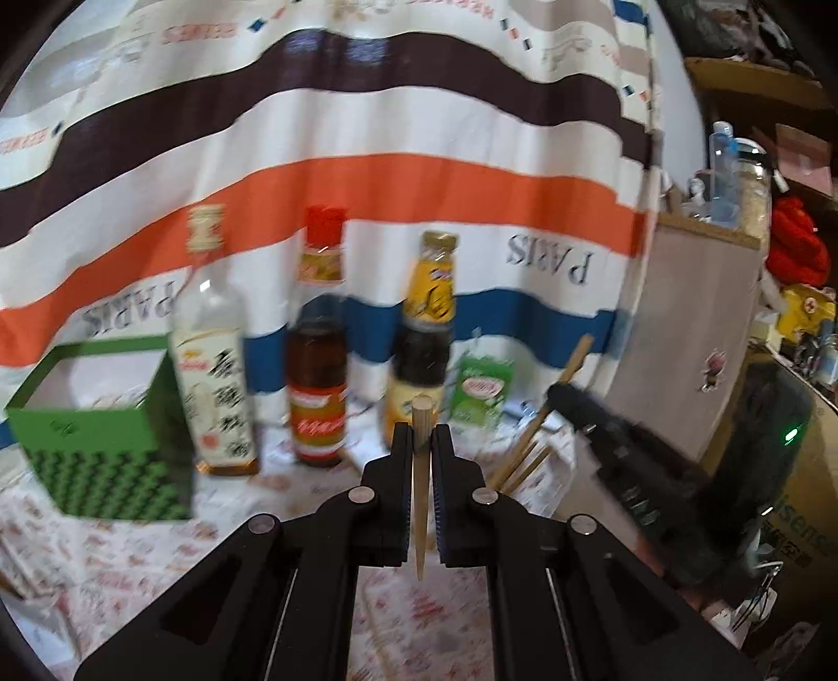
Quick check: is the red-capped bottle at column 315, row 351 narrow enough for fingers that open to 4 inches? Yes
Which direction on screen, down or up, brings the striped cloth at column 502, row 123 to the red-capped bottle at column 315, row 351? Down
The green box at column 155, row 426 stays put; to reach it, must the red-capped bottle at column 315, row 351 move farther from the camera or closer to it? Closer
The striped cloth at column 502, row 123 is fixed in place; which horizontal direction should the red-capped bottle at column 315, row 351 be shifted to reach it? Right
